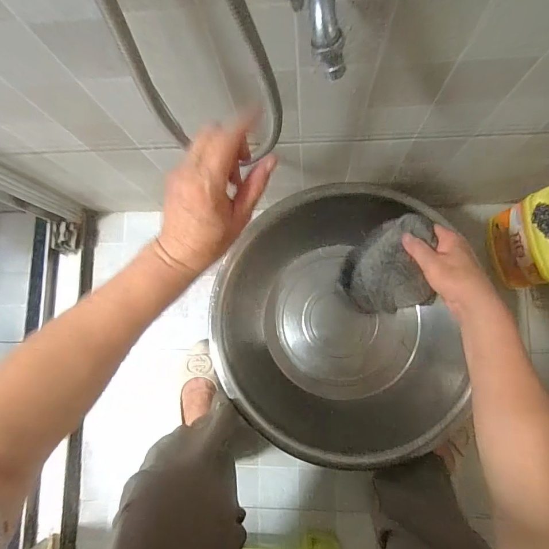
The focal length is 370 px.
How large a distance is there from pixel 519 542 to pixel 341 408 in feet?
1.468

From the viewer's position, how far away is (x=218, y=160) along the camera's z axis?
0.893 feet

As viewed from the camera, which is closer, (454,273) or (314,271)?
(454,273)

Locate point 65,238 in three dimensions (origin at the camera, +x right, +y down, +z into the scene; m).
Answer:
(-0.432, -0.074, 0.772)

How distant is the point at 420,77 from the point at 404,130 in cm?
10.0

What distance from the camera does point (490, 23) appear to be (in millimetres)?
305

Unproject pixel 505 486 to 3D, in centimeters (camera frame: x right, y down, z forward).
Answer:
(19.3, 17.6, 31.1)

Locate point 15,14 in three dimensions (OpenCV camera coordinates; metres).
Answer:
(-0.208, -0.209, 0.300)

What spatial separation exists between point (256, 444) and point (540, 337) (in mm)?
577

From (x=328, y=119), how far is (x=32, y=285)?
70.4 cm

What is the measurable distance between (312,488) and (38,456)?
592 mm

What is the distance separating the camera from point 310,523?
712 millimetres

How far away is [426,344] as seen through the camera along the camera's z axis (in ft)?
2.346

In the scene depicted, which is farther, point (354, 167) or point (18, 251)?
point (18, 251)

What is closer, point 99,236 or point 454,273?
point 454,273

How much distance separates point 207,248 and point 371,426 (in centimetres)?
56.5

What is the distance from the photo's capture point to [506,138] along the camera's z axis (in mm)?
488

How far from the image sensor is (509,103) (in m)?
0.411

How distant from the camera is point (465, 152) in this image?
52.7cm

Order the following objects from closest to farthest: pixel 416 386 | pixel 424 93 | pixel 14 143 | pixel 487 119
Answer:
pixel 424 93 < pixel 487 119 < pixel 14 143 < pixel 416 386

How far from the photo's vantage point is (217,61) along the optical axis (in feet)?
1.139

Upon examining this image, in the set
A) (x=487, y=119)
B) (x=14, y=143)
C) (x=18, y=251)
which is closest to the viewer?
(x=487, y=119)

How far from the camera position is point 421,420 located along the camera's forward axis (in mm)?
679
